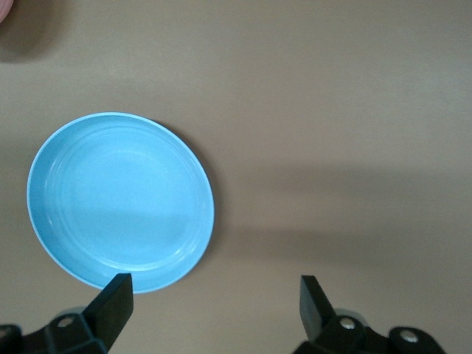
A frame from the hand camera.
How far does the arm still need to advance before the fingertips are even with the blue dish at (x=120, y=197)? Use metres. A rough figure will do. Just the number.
0.15
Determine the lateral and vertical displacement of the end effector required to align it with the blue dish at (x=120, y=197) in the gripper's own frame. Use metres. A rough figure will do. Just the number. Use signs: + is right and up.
[-0.12, 0.02]
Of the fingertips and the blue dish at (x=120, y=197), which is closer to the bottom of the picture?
the fingertips
